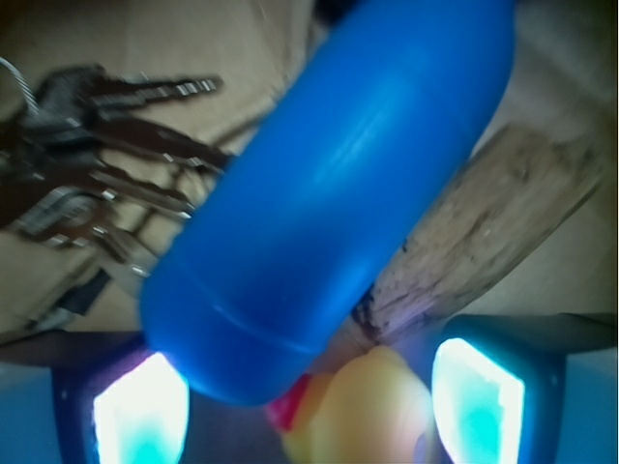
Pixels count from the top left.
the blue bottle @ (338,184) depth - 1.9in
the blue bottle @ (338,184) / the spot at pixel (398,287) distance - 1.1in
the spot at pixel (281,303) camera distance - 2.0in
d(the spot at pixel (467,207), the spot at pixel (187,151)) - 2.5in
depth reading for the spot at pixel (467,207) - 2.5in
